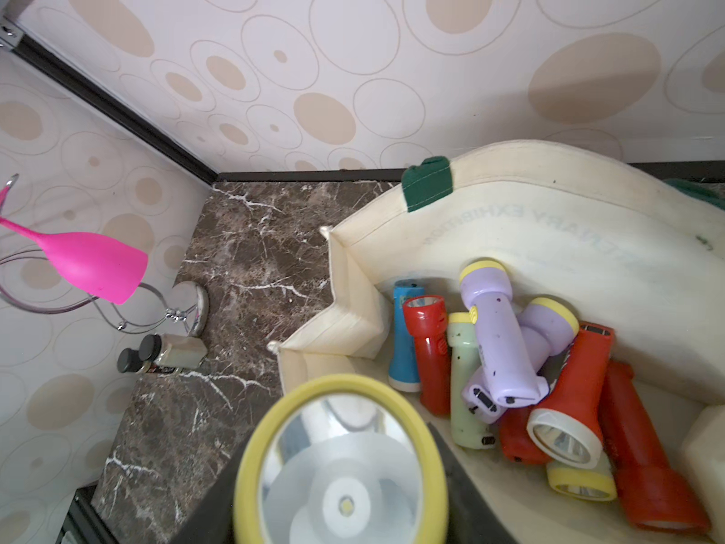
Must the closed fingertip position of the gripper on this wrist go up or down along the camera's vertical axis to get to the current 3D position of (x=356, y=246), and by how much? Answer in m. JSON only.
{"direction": "up", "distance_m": 0.070}

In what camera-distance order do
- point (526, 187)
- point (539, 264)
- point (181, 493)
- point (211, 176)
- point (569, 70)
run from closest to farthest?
1. point (526, 187)
2. point (539, 264)
3. point (569, 70)
4. point (181, 493)
5. point (211, 176)

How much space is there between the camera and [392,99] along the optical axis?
407mm

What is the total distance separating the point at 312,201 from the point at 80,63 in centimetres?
46.2

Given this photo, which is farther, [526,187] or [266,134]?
[266,134]

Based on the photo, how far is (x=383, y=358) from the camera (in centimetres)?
41.0

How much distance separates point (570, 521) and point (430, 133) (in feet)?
1.374

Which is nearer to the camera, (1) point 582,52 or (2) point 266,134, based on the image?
(1) point 582,52

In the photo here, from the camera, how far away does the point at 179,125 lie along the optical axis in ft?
1.982

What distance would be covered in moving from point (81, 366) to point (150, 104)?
52.1cm

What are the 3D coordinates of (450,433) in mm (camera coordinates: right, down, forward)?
(90, 157, 325)

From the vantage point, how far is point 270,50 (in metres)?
0.385

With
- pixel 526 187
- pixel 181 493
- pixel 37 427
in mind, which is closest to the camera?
pixel 526 187

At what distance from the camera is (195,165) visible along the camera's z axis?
0.725 meters

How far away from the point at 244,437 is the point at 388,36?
21.91 inches

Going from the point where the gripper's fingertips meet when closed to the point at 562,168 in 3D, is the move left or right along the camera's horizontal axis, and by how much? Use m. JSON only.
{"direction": "right", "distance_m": 0.130}

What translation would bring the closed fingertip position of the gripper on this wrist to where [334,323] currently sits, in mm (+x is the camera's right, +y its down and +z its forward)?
(-17, -12, 148)

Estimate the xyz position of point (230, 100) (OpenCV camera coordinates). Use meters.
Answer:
(-0.221, -0.267, 0.492)

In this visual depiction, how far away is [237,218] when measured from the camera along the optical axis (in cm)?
65.0

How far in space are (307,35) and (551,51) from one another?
0.256m

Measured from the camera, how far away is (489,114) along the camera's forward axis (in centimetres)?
38.7

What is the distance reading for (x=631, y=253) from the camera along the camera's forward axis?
0.211 m

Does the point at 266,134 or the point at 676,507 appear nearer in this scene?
the point at 676,507

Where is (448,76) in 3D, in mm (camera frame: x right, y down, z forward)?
(97, -209, 356)

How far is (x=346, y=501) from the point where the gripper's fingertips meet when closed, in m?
0.024

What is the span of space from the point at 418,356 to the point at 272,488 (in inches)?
11.34

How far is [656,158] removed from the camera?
38.1cm
